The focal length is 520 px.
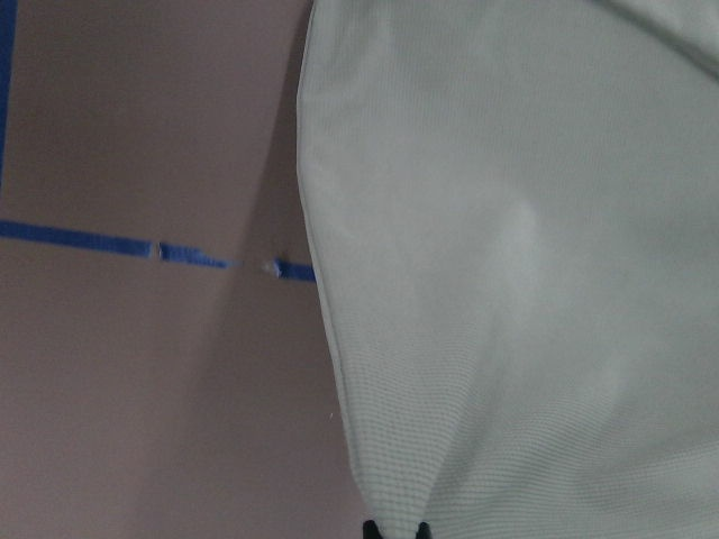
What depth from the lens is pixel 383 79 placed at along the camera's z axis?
318mm

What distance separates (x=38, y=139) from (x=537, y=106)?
30.0cm

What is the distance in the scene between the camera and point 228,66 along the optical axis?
1.014ft

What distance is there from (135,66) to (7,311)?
159 mm

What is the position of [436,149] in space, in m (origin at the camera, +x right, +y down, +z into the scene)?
(0.047, -0.076, 0.323)

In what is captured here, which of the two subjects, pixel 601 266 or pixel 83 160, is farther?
pixel 601 266

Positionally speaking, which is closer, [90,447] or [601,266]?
[90,447]

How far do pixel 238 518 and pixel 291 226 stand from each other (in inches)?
7.58

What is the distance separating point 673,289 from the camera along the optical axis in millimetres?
352

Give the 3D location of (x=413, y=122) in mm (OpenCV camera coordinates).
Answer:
(33, -92, 321)

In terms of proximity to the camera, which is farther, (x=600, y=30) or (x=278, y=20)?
(x=600, y=30)

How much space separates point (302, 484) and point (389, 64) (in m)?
0.272

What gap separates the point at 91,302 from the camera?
0.305 metres

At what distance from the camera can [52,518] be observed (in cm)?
32.3

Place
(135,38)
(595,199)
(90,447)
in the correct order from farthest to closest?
(595,199)
(90,447)
(135,38)

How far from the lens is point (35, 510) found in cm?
32.1

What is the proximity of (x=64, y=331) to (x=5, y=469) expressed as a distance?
0.094 metres

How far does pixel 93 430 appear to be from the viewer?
319 mm

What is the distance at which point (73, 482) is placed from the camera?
1.057 ft

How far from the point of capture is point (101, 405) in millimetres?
317

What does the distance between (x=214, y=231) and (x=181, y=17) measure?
0.125m

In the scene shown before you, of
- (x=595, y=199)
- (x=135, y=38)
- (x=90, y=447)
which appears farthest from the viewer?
(x=595, y=199)

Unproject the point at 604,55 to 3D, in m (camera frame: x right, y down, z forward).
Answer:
(0.158, -0.140, 0.335)
